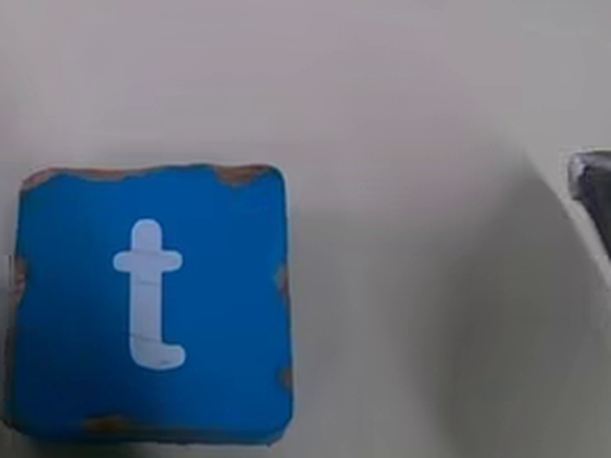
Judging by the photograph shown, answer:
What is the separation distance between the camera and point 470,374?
10.6 cm

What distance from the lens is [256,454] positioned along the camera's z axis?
0.100m

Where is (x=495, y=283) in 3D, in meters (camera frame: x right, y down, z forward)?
(0.021, 0.006, 0.109)

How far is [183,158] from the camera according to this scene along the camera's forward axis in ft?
0.366

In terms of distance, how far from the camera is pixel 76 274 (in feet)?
0.310

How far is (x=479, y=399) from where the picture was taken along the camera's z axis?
105 millimetres

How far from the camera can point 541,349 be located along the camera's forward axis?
0.352 ft

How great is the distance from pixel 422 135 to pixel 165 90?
3.3 centimetres

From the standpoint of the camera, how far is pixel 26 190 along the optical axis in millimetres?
97

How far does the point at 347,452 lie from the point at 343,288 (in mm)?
19

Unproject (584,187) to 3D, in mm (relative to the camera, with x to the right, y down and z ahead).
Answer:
(28, -4, 97)

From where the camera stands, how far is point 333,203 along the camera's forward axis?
0.111 meters

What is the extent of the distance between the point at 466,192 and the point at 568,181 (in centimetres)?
1.2

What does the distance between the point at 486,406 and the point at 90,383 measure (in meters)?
0.044

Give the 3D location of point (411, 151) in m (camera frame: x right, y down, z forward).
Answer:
(0.013, -0.009, 0.114)

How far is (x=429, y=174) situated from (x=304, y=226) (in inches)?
0.65

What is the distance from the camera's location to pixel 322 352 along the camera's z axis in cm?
10.5

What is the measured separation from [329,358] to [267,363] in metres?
0.013
